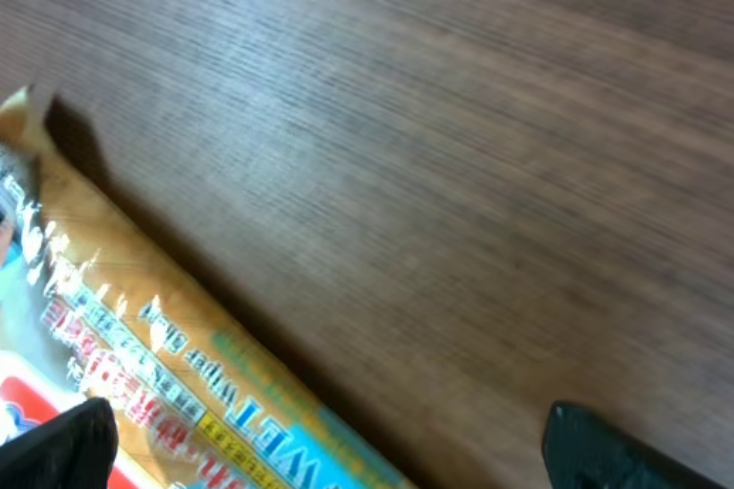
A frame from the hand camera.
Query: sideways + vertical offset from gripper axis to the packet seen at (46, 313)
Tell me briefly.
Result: It needs 6.7 centimeters to the left and 1.3 centimeters up.
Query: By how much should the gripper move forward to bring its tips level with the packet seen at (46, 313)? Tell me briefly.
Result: Roughly 2.0 centimeters ahead of the tips.
